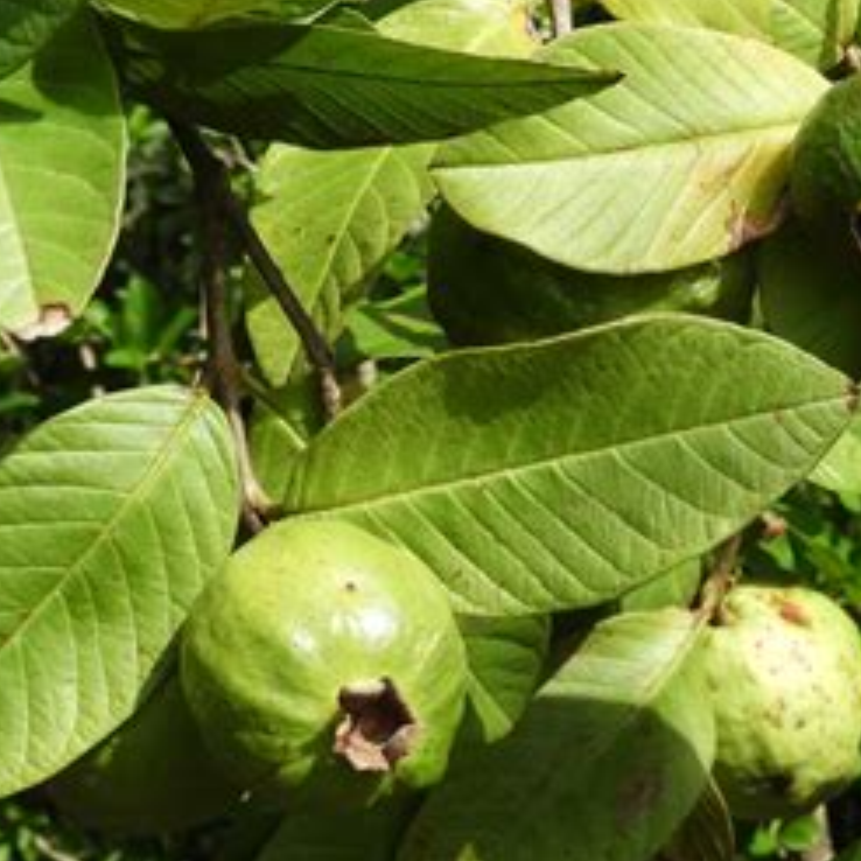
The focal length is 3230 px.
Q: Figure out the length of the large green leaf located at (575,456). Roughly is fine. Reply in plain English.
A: Taking its longest dimension, the large green leaf located at (575,456) measures about 4 inches.
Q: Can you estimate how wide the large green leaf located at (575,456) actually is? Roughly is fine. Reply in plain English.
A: The large green leaf located at (575,456) is roughly 2 inches across.
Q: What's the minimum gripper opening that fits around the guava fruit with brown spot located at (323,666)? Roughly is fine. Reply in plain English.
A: The physical width of the guava fruit with brown spot located at (323,666) comes out to 2 inches.
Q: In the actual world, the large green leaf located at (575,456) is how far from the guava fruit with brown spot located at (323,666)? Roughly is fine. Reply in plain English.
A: The direct distance between the large green leaf located at (575,456) and the guava fruit with brown spot located at (323,666) works out to 3 inches.
